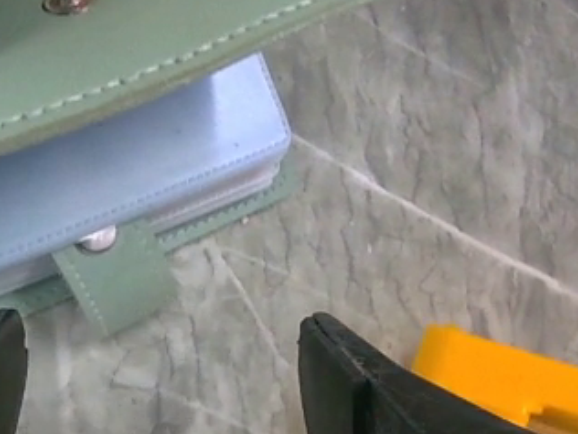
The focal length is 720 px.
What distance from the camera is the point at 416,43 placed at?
0.697ft

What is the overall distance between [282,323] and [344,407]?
8.6 centimetres

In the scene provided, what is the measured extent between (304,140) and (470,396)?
77 mm

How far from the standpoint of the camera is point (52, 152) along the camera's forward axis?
5.55 inches

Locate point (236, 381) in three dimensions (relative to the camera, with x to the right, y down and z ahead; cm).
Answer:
(-1.4, 4.4, 18.9)

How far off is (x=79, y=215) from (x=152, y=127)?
0.082ft

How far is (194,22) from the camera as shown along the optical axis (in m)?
0.108

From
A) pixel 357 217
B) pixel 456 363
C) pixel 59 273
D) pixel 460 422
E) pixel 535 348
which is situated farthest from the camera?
pixel 535 348

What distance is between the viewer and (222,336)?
0.613 feet

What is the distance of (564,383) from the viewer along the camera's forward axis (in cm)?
17.1

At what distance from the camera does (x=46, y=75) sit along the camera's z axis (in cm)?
9.8

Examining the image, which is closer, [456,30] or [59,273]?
[59,273]

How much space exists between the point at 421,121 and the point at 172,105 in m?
0.087

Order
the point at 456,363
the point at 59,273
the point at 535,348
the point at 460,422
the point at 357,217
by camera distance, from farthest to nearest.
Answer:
the point at 535,348 > the point at 357,217 > the point at 456,363 > the point at 59,273 > the point at 460,422

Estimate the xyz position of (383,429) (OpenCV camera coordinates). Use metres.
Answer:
(0.011, 0.026, 0.090)

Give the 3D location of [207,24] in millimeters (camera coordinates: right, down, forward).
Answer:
(-12, -29, 107)

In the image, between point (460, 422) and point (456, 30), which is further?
point (456, 30)

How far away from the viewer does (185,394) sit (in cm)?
18.3

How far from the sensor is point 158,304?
16.0cm

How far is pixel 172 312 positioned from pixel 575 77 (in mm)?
150

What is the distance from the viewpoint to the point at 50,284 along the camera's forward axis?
162 mm
